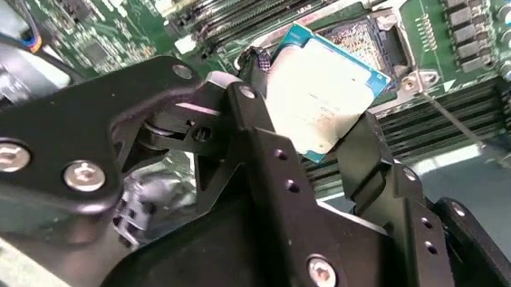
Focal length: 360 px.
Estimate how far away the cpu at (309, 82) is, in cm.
15.3
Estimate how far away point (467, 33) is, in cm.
18.5
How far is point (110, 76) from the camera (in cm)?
9.0
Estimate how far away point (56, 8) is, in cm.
19.4
